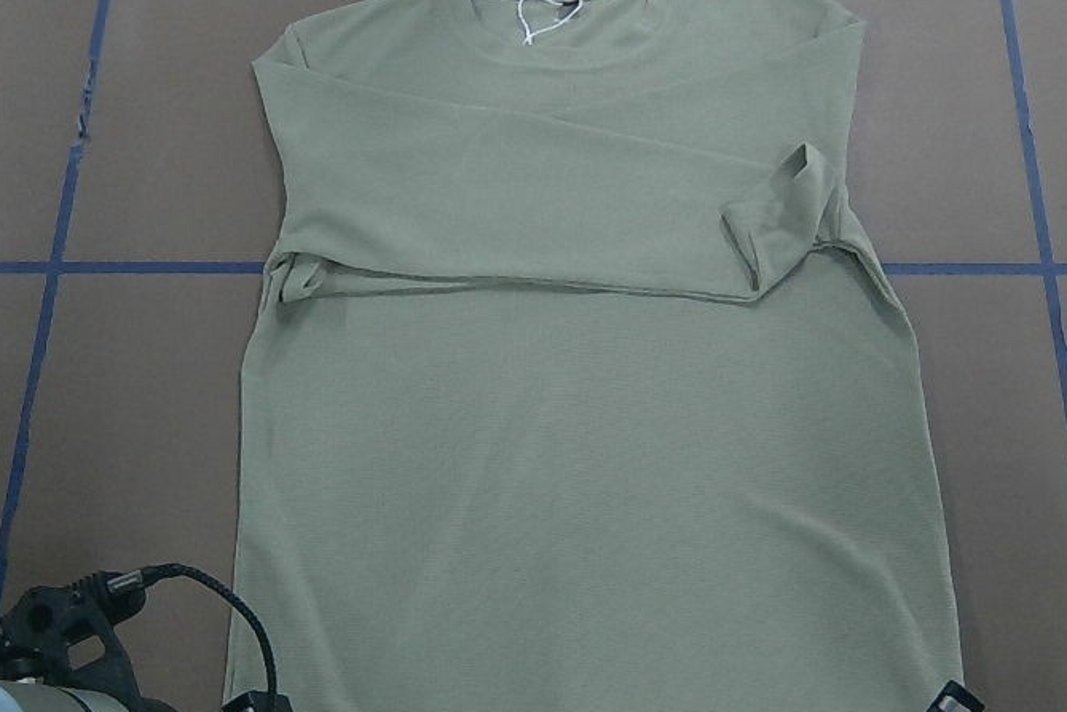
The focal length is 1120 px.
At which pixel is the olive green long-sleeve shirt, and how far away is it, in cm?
(654, 487), 83.5 cm
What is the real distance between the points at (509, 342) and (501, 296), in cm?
4.2
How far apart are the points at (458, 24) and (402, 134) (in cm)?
12.1
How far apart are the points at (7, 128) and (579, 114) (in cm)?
48.2
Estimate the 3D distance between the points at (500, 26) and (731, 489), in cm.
46.1
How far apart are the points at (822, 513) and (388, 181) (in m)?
0.44
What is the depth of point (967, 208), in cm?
92.9
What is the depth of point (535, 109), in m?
0.94
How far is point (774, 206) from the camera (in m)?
0.91
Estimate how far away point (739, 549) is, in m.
0.82
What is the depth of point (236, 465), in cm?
83.4
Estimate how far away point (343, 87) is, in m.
0.95
